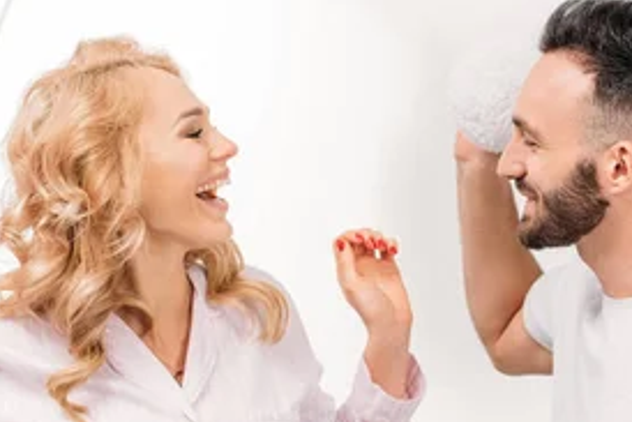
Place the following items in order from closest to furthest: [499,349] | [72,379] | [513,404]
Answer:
[72,379]
[499,349]
[513,404]

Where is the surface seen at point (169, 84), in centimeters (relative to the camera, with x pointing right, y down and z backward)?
(-17, -14, -193)

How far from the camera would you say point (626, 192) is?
1.79 meters

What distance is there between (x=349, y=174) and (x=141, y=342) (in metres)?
1.41

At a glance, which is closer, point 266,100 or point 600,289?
point 600,289

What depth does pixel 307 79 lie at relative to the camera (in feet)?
10.7

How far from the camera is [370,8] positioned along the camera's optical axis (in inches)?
126

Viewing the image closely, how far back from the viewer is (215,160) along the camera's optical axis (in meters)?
1.91

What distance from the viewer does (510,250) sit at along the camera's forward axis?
2158 mm

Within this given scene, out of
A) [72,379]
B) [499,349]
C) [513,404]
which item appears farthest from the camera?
[513,404]

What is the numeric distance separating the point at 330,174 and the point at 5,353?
4.96 feet

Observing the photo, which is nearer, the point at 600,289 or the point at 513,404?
the point at 600,289

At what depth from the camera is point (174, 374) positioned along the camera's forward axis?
1.90 metres

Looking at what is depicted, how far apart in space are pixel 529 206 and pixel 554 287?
253mm

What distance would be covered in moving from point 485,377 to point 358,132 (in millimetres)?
521

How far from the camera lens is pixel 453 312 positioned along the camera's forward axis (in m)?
3.16

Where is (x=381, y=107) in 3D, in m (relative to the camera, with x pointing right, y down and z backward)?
(0.12, -0.19, -3.20)

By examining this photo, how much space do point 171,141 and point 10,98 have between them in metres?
1.80

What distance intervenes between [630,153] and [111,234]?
0.56 meters

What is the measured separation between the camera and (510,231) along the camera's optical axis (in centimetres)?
214

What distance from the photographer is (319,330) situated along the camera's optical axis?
333 cm

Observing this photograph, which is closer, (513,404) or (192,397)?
(192,397)

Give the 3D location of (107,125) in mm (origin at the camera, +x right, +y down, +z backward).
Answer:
(-227, -92, -1864)
